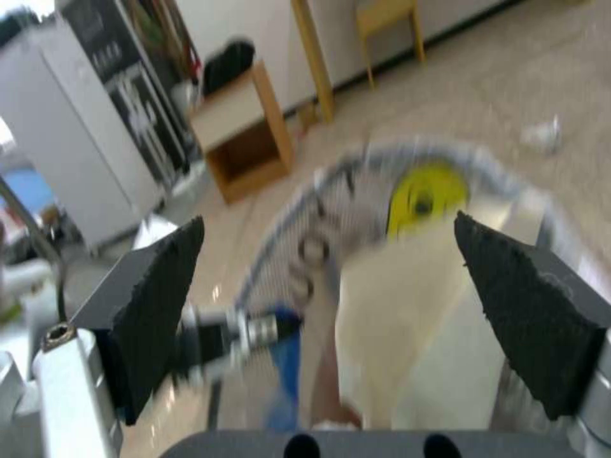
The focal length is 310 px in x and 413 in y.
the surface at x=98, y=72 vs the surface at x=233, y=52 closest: surface at x=233, y=52
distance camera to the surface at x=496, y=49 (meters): 1.58
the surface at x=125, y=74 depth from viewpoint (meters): 2.10
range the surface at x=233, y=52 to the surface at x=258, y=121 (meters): 0.28
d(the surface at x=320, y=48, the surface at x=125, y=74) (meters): 1.34
